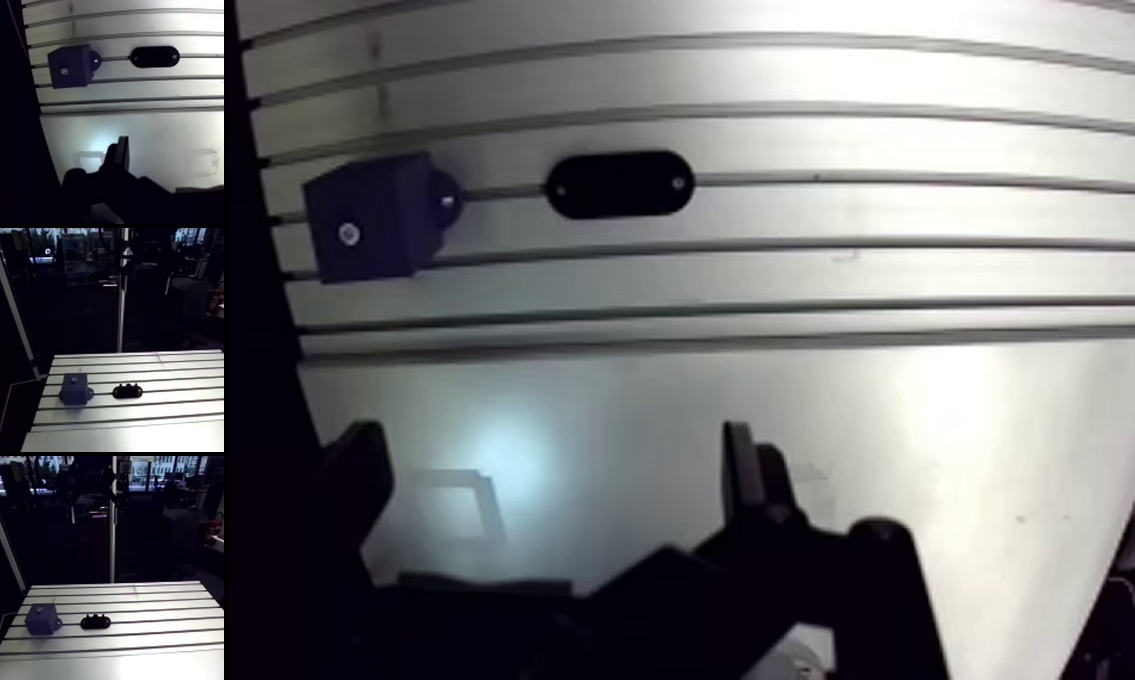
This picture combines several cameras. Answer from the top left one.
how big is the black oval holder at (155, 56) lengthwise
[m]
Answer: 0.111 meters
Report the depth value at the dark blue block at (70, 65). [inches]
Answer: 16.7 inches
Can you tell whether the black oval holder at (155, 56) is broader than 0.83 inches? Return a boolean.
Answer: true
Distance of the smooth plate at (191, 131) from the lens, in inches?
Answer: 21.7 inches
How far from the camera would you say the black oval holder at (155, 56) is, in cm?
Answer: 47.0 centimeters
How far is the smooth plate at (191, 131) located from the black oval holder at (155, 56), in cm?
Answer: 20.4 centimeters
